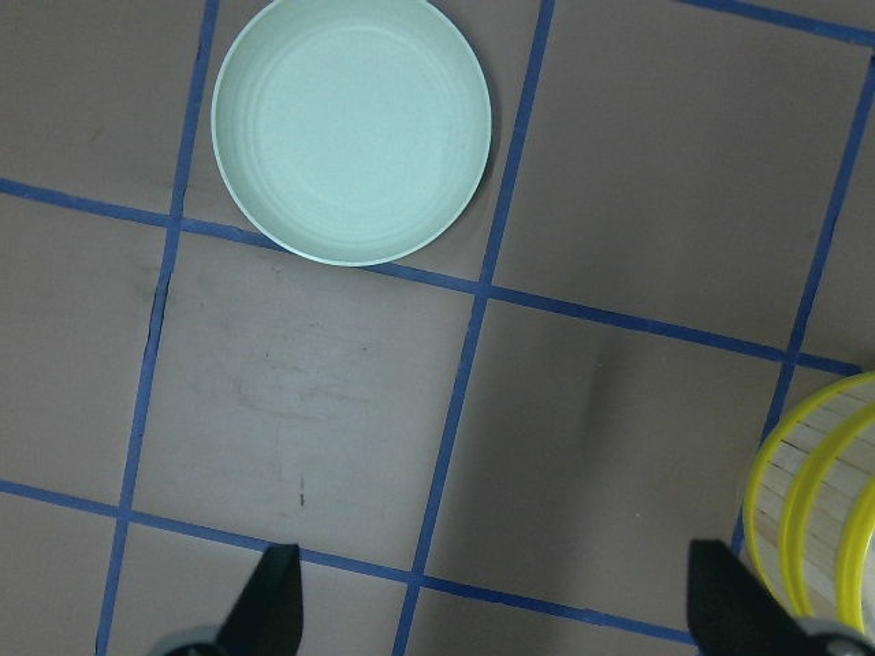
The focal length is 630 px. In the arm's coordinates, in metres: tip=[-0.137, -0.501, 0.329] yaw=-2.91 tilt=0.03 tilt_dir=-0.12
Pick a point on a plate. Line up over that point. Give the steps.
Plate: at (350, 116)
Spot straight below the gripper: (468, 362)
Error right in the picture ≈ -0.088 m
Error up in the picture ≈ 0.186 m
Picture right, in the arm's axes = (cos(yaw), sin(yaw)) = (cos(-2.91), sin(-2.91)) = (-0.973, -0.230)
Picture up, in the arm's axes = (-sin(yaw), cos(yaw)) = (0.230, -0.973)
Move = error right · picture right + error up · picture up = -0.088 · (-0.973, -0.230) + 0.186 · (0.230, -0.973) = (0.128, -0.161) m
Goal = tip + move = (-0.137, -0.501) + (0.128, -0.161) = (-0.009, -0.662) m
Distance to move = √(0.128² + (-0.161)²) = 0.206 m
Lined up already (within 0.02 m)? 0.206 ≥ 0.02, so no
